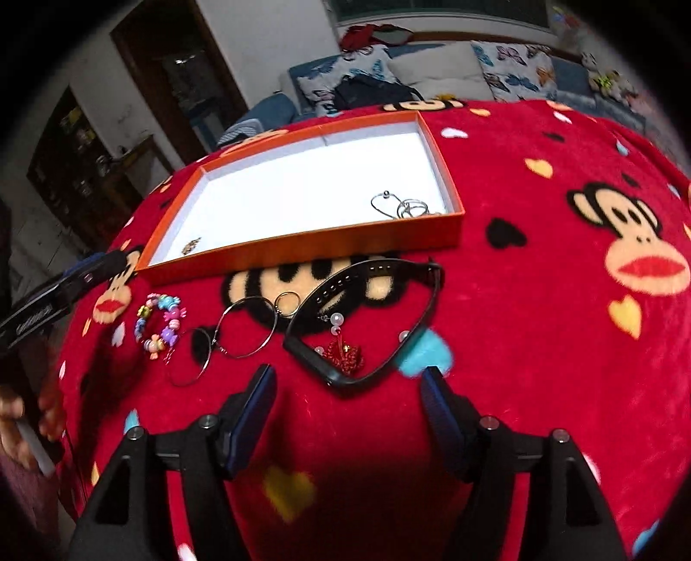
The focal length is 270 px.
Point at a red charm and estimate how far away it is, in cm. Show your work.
Position in the image: (346, 357)
Edges: (330, 342), (360, 367)
Span in the image = √((360 − 330)² + (367 − 342)²) = 39 px
Physical span ≈ 2.1 cm
Depth = focal length × physical span / span in the image = 270 × 2.1 / 39 = 14.5 cm
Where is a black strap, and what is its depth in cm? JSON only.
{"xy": [428, 273], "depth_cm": 15.2}
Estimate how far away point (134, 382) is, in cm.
16.8
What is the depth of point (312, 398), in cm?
13.3
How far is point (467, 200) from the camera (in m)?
0.184
